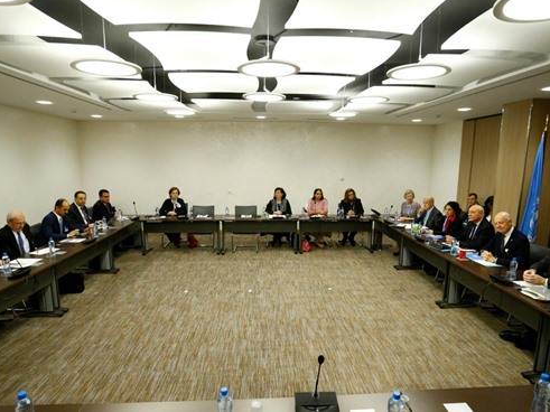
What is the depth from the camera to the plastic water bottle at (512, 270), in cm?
337.7
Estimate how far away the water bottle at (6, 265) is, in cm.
362.3
